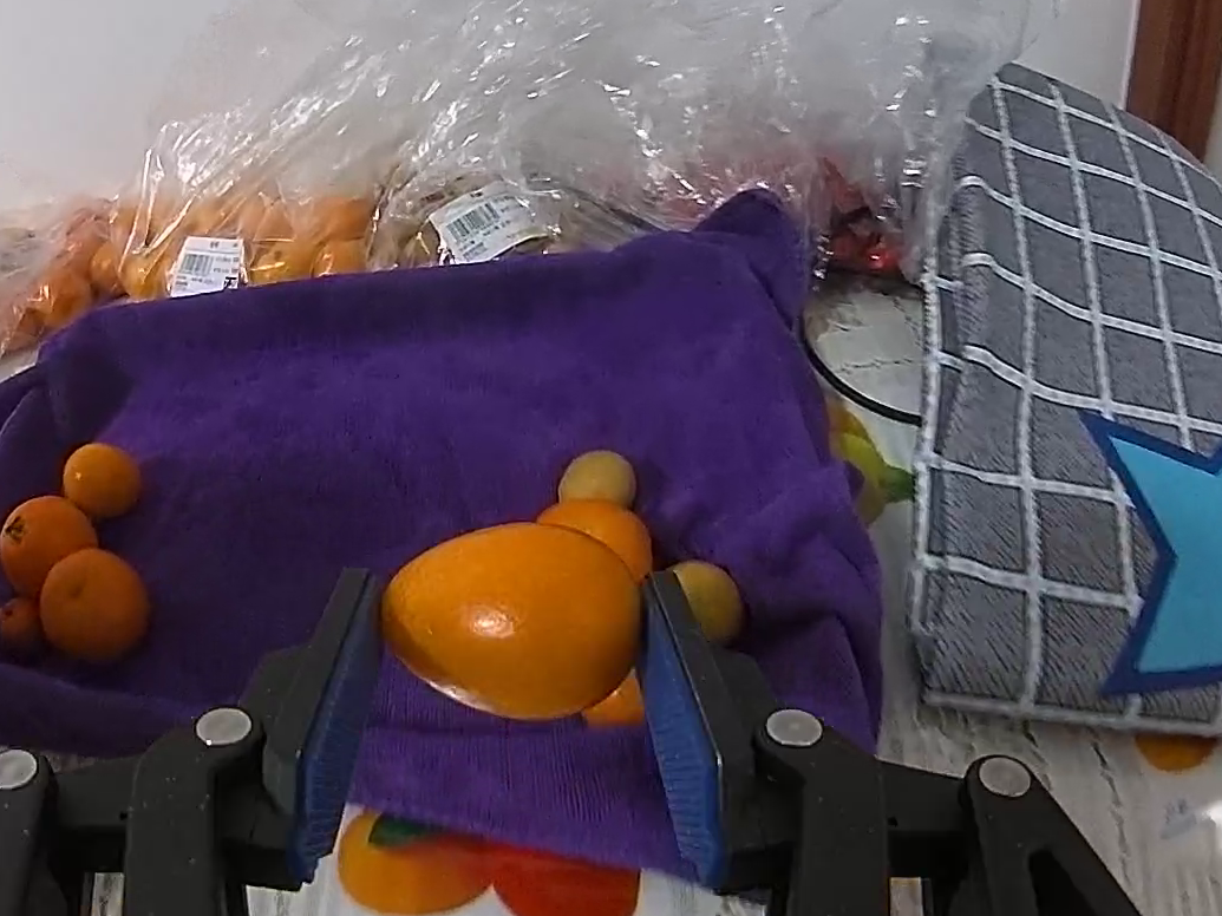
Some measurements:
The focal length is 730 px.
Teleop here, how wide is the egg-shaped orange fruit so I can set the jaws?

approx. 4.0 cm

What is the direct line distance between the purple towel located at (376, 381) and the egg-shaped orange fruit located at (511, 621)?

approx. 22.2 cm

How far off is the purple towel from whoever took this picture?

approx. 31.4 cm

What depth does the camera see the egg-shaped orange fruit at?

approx. 10.4 cm

